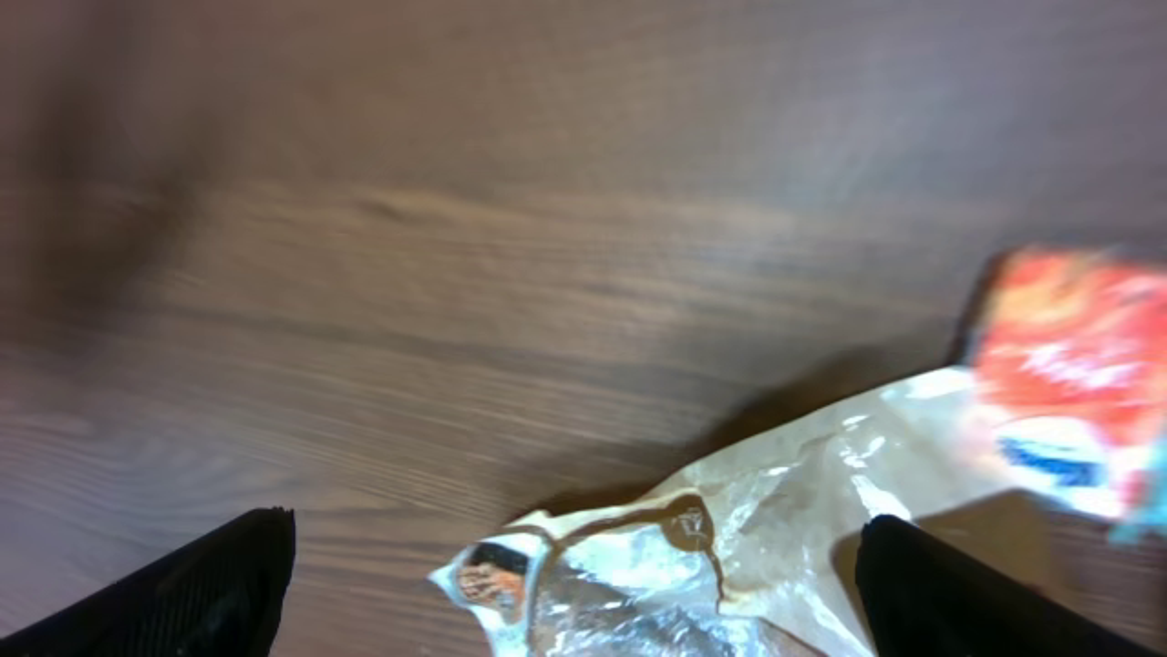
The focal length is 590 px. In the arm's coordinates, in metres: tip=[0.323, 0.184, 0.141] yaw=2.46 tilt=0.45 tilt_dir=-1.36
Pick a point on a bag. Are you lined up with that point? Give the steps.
Bag: pixel (732, 566)
Where the gripper would land: (716, 355)
Offset right in the picture ≈ 0.013 m
Offset up in the picture ≈ -0.075 m
Picture right, in the arm's axes = (cos(yaw), sin(yaw)) = (cos(2.46), sin(2.46)) = (-0.777, 0.630)
Picture up, in the arm's axes = (-sin(yaw), cos(yaw)) = (-0.630, -0.777)
Move = offset right × picture right + offset up × picture up = 0.013 × (-0.777, 0.630) + (-0.075) × (-0.630, -0.777) = (0.037, 0.066) m
Goal = tip + move = (0.323, 0.184) + (0.037, 0.066) = (0.360, 0.250) m
Length of the move = √(0.037² + 0.066²) = 0.076 m
Lined up (within 0.02 m)? 0.076 ≥ 0.02, so no
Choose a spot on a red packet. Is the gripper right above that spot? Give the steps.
Red packet: pixel (1069, 373)
Where the gripper would land: (716, 355)
Offset right in the picture ≈ 0.109 m
Offset up in the picture ≈ 0.009 m (measured in the arm's xy plane; from this camera angle, the point appears below the landing spot)
Picture right, in the arm's axes = (cos(yaw), sin(yaw)) = (cos(2.46), sin(2.46)) = (-0.777, 0.630)
Picture up, in the arm's axes = (-sin(yaw), cos(yaw)) = (-0.630, -0.777)
Move = offset right × picture right + offset up × picture up = 0.109 × (-0.777, 0.630) + 0.009 × (-0.630, -0.777) = (-0.090, 0.062) m
Goal = tip + move = (0.323, 0.184) + (-0.090, 0.062) = (0.233, 0.246) m
Length of the move = √((-0.090)² + 0.062²) = 0.109 m
Lined up (within 0.02 m)? 0.109 ≥ 0.02, so no
